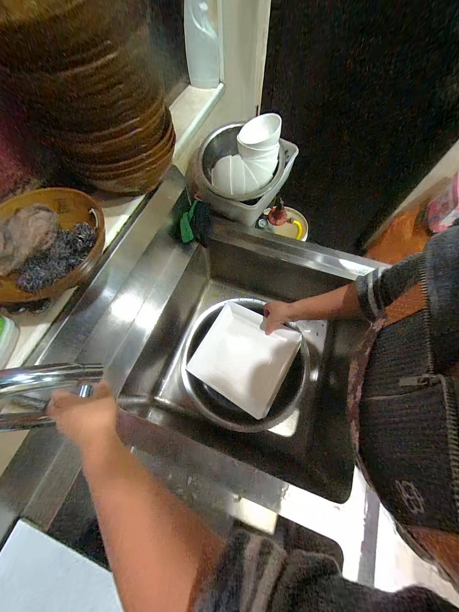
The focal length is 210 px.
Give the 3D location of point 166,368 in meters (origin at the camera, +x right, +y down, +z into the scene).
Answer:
(-0.217, 0.214, 0.721)

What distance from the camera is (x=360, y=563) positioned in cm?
34.8

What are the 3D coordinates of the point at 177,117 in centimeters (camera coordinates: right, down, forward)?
(-19.0, -69.3, 77.5)

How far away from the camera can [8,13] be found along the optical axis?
233mm

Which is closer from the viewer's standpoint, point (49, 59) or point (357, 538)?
point (49, 59)

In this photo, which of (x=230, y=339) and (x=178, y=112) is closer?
(x=230, y=339)

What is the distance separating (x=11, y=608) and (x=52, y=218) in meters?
0.700

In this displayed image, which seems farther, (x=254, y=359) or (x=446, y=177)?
(x=446, y=177)

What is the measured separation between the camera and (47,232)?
0.356 meters

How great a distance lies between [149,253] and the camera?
59.0 cm

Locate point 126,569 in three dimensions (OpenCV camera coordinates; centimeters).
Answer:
(-7.8, 19.9, 15.9)

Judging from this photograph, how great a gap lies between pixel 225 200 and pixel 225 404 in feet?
1.906

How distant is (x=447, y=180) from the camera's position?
94.6cm

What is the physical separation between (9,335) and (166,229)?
16.16 inches

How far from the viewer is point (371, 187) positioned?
0.999 meters

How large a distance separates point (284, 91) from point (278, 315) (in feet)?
2.020

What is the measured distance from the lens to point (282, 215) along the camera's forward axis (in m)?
0.781

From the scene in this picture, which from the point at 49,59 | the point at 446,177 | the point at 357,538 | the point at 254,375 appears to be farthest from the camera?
the point at 446,177

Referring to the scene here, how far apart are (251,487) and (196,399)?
24.7 cm

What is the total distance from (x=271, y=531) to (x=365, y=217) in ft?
4.652

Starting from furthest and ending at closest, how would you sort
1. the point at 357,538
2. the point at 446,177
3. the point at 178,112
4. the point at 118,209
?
the point at 446,177
the point at 178,112
the point at 118,209
the point at 357,538

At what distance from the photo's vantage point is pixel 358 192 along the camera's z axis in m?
1.002

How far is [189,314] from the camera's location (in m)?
0.804
